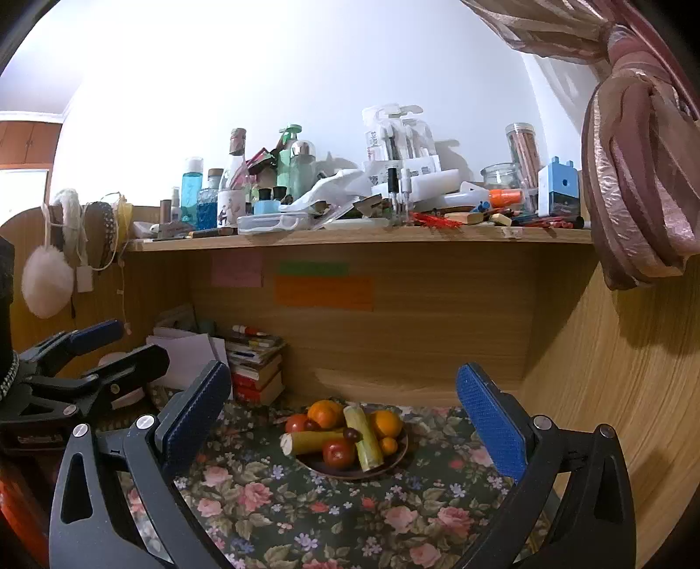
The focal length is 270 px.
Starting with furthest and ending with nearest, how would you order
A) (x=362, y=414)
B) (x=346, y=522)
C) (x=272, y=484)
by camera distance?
1. (x=362, y=414)
2. (x=272, y=484)
3. (x=346, y=522)

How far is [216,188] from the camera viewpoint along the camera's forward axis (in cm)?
37.6

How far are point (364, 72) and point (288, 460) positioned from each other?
74.2 centimetres

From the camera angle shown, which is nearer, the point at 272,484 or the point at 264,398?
the point at 272,484

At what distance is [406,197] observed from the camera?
0.27m

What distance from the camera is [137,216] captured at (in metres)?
0.43

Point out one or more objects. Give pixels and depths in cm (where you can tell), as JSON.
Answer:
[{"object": "dark round plate", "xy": [396, 460], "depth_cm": 33.7}, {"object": "wooden side wall", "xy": [613, 394]}]

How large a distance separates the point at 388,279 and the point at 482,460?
35.9 centimetres

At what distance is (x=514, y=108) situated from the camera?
14.38 inches

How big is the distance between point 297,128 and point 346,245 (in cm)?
24.2

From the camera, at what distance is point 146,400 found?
407 millimetres

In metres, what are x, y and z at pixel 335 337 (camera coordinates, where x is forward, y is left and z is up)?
(0.537, 0.015, -0.094)

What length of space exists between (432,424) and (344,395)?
0.645 feet

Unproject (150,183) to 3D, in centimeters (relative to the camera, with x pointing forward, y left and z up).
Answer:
(64.1, 60.7, 33.6)

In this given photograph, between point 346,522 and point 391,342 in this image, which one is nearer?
point 346,522

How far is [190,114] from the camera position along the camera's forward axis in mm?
564

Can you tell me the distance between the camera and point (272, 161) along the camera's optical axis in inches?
17.81

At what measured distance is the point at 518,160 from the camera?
331 millimetres
